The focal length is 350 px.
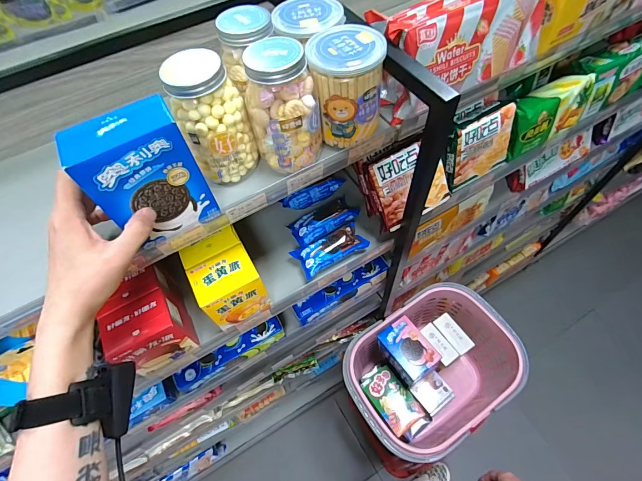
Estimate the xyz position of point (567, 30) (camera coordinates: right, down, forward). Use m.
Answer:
(0.353, -0.302, 0.500)

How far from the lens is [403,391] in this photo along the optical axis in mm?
943

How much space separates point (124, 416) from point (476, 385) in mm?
963

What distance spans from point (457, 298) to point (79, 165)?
3.023 feet

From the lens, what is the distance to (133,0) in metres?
0.605

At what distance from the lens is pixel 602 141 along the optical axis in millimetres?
881

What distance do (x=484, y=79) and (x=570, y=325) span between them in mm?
1730

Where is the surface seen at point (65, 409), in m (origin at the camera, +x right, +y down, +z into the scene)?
(-0.216, 0.143, 0.292)

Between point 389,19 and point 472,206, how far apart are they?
447mm

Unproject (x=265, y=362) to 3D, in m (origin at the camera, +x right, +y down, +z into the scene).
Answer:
(-0.129, 0.281, 0.801)

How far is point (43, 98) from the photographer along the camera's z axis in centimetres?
47.3

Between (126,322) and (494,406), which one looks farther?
(494,406)

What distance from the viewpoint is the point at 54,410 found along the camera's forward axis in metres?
0.289

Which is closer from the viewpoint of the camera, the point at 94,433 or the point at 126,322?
the point at 94,433

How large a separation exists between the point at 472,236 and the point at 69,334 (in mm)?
894

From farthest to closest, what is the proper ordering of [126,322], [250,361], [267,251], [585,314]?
[585,314]
[250,361]
[267,251]
[126,322]

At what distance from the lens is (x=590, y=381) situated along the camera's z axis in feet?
5.262

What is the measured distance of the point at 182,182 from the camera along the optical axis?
35.0cm

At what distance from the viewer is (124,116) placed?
1.005 ft

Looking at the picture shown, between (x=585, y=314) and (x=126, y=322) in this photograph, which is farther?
(x=585, y=314)

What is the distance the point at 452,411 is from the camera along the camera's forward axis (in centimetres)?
96.3

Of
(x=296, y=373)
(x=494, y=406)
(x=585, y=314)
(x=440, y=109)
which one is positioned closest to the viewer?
(x=440, y=109)

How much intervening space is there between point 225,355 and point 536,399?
1.490m
